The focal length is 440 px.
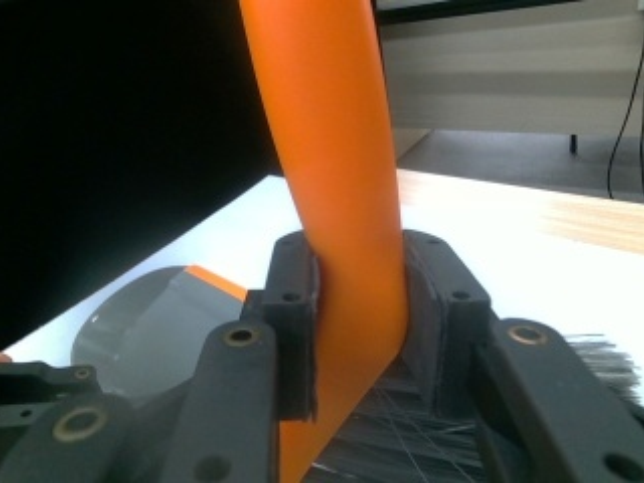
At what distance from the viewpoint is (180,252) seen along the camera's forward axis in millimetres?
506

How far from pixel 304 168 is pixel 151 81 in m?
0.933

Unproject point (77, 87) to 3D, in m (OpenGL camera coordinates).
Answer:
(-0.444, 0.280, -0.784)

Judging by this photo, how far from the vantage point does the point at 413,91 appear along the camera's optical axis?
5.113 ft

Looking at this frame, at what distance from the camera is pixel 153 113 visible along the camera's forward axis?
0.906 metres

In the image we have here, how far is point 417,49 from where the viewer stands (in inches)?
57.56

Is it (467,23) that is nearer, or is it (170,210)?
(170,210)

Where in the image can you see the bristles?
(415, 427)

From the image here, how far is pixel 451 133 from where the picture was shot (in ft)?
6.759

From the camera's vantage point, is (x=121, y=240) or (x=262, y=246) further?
(x=121, y=240)

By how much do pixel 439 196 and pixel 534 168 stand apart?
136.8cm

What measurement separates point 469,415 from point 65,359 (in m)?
0.422

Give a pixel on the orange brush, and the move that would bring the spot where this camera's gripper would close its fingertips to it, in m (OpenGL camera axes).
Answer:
(341, 202), offset (-0.004, 0.014, 0.030)

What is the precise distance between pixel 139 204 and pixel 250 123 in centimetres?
34.9

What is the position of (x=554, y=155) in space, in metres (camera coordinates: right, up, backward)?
(0.897, 0.330, -1.689)

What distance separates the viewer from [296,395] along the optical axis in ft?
0.248

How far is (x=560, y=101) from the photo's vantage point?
1.277 meters

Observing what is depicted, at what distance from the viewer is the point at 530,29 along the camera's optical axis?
1.219 meters

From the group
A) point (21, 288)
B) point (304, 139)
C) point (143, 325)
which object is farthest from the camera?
point (21, 288)
